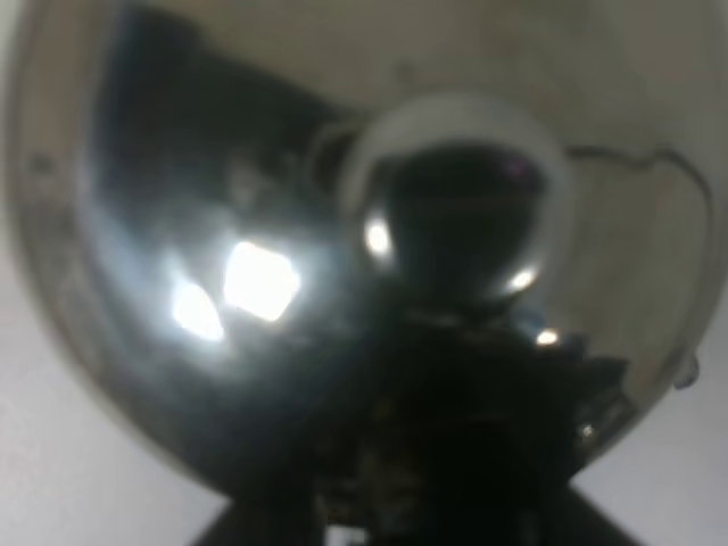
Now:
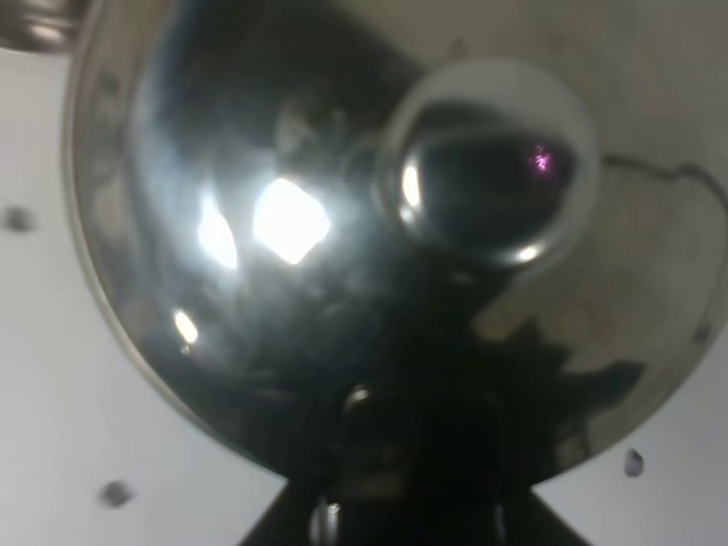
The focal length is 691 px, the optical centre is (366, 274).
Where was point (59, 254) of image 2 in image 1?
out of view
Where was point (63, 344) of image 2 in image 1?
out of view
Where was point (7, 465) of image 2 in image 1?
out of view
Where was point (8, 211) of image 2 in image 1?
out of view
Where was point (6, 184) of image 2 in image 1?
out of view
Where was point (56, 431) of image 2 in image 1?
out of view
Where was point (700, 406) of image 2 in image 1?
out of view
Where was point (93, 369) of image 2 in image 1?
out of view
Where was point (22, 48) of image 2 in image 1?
out of view
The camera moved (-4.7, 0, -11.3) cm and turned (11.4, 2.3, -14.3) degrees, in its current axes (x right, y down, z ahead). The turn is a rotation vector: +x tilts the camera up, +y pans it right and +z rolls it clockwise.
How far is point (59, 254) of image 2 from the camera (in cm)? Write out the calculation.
In image 1: out of view, so can't triangulate
Depth by eye: about 24.6 cm
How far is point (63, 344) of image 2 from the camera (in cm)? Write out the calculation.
In image 1: out of view, so can't triangulate
Depth by eye: about 24.7 cm
